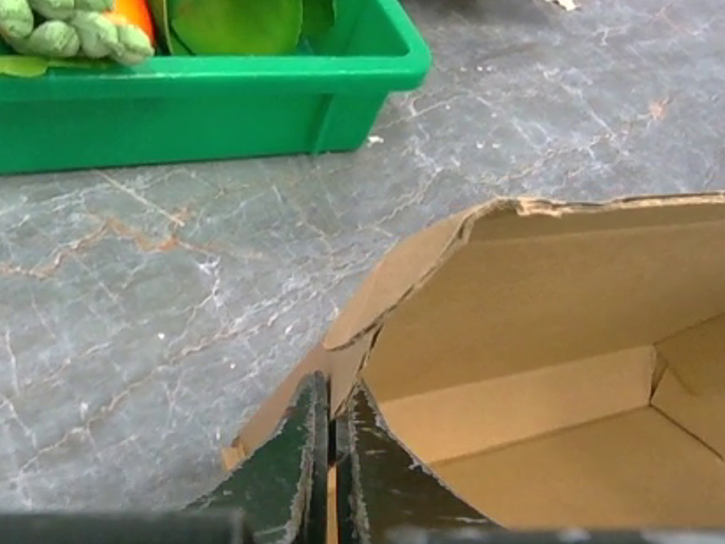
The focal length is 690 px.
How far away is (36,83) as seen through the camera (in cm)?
23.5

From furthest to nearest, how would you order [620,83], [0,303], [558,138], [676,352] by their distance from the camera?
[620,83] > [558,138] > [676,352] > [0,303]

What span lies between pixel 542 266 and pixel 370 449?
73 mm

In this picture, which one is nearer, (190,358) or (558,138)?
(190,358)

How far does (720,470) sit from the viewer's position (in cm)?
27.6

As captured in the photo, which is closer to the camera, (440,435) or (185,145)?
(440,435)

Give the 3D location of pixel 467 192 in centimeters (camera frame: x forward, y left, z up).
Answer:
(36.6, -5.5, 4.1)

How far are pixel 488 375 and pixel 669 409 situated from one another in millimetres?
103

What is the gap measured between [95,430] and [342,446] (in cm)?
15.4

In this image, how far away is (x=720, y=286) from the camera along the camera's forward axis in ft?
0.733

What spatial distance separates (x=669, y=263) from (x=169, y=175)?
8.46 inches

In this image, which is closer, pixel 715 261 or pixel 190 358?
pixel 715 261

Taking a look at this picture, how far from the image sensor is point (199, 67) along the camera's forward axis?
265 mm

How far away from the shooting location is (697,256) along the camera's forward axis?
0.600 ft

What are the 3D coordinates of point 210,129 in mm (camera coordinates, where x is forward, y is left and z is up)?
(300, 66, 61)

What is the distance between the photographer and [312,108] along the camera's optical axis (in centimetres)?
31.2

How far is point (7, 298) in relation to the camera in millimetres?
250

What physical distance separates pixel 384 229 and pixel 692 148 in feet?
0.843

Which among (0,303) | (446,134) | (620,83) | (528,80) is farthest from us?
(620,83)

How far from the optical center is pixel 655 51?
54.1cm

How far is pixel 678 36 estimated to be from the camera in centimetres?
57.2

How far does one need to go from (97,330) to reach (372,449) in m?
0.181

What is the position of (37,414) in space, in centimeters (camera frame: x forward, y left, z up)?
(22.6, 10.9, -4.8)
